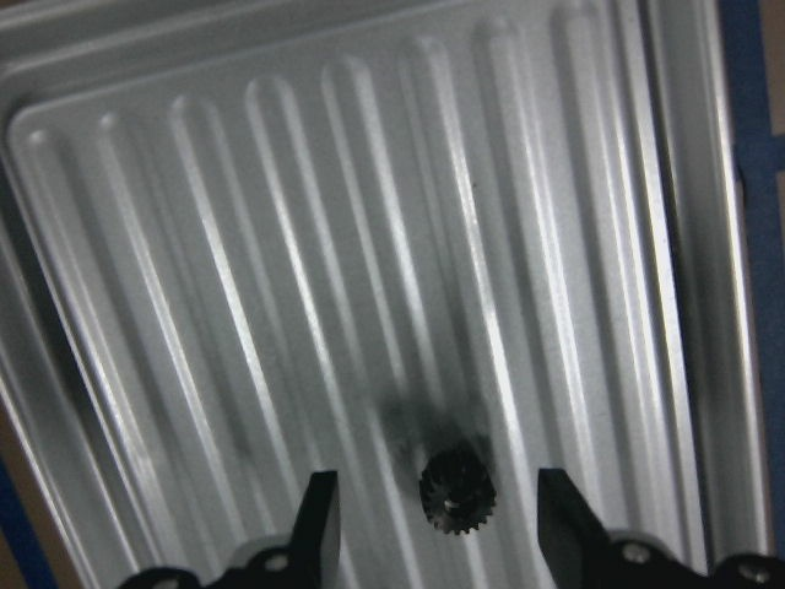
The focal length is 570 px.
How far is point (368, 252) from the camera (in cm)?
15.9
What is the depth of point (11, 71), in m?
0.15
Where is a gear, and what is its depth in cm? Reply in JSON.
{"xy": [456, 487], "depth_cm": 16.5}
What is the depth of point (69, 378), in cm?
16.5
